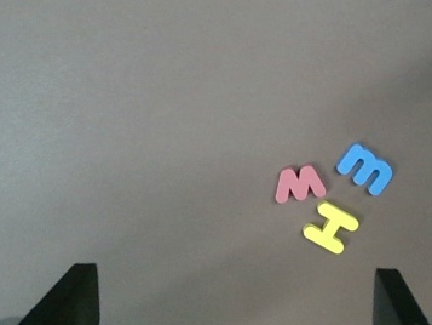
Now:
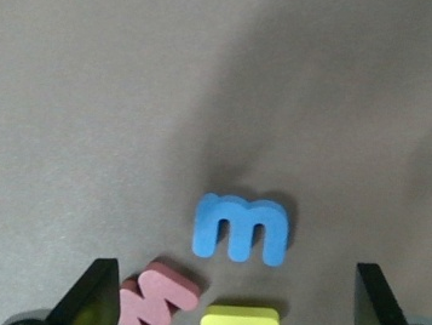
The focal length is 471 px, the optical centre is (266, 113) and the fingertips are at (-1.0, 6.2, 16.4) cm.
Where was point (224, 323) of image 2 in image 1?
[330, 211]
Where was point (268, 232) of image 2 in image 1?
[380, 176]
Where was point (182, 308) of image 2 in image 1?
[315, 194]
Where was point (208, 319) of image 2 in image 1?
[324, 206]
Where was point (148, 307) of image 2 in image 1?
[297, 185]
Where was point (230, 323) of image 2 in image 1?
[334, 213]
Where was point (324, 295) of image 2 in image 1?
[391, 220]
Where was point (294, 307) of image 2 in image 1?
[372, 219]
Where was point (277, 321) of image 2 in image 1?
[358, 223]
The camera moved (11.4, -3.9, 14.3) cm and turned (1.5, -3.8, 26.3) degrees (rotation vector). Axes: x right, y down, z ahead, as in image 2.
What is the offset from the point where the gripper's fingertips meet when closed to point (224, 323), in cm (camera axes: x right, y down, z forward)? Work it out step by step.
Same point in image 1: (330, 211)
Lens distortion: small
Without the rotation = (330, 211) rotated by (-1.5, 3.8, -26.3) degrees = (402, 179)
Parallax in x = 402 - 224 = 178 px
Pixels from centre = 402 - 266 = 136 px
Depth = (focal length * move right - pixels from centre * move ahead) / parallax = (471 * 11.4 - 136 * 14.3) / 178 = (5369.4 - 1944.8) / 178 = 3424.6 / 178 = 19.2 cm
Right of the camera = (x - centre x) * depth / focal length = (224 - 266) * 19.2 / 471 = -1.7 cm
Down from the camera = (y - centre y) * depth / focal length = (323 - 113) * 19.2 / 471 = 8.6 cm
Offset = (right, down, depth) - fingertips = (-1.7, 8.6, 19.2) - (-1.0, 6.2, 16.4) = (-0.7, 2.4, 2.8) cm
If I closed now, would that point be between the fingertips? no
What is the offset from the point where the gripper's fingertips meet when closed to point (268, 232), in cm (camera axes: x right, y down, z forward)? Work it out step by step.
Same point in image 1: (380, 176)
Lens distortion: small
Without the rotation = (380, 176) rotated by (-1.5, 3.8, -26.3) degrees = (432, 124)
Parallax in x = 432 - 268 = 164 px
Pixels from centre = 432 - 266 = 166 px
Depth = (focal length * move right - pixels from centre * move ahead) / parallax = (471 * 11.4 - 166 * 14.3) / 164 = (5369.4 - 2373.8) / 164 = 2995.6 / 164 = 18.3 cm
Right of the camera = (x - centre x) * depth / focal length = (268 - 266) * 18.3 / 471 = 0.1 cm
Down from the camera = (y - centre y) * depth / focal length = (232 - 113) * 18.3 / 471 = 4.6 cm
Offset = (right, down, depth) - fingertips = (0.1, 4.6, 18.3) - (-1.0, 6.2, 16.4) = (1.1, -1.6, 1.9) cm
If I closed now, would that point be between the fingertips? no
